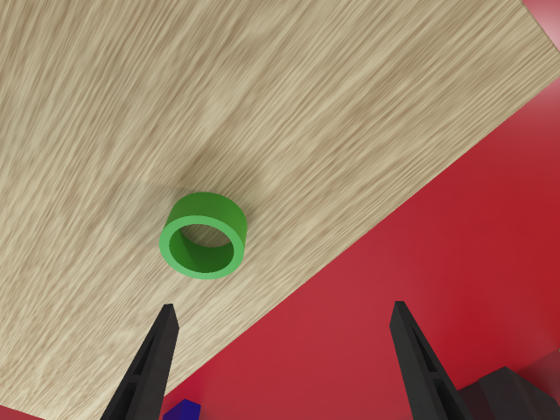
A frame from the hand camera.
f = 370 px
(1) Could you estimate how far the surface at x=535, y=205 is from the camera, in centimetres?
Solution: approx. 129.4 cm
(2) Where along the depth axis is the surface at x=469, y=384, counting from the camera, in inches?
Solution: approx. 76.4 in
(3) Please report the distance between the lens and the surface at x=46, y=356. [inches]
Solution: approx. 25.5 in
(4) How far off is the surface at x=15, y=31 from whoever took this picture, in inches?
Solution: approx. 13.7 in
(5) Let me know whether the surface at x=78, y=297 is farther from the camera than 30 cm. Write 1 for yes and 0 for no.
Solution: 1
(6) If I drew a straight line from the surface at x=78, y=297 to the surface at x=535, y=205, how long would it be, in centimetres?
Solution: approx. 140.2 cm
